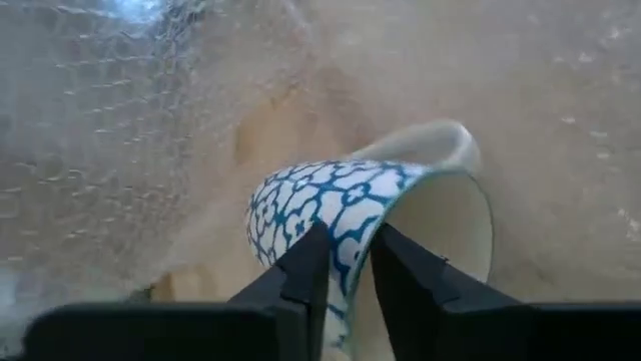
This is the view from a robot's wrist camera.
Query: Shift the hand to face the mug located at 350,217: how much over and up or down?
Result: 2mm to the left, then 15mm up
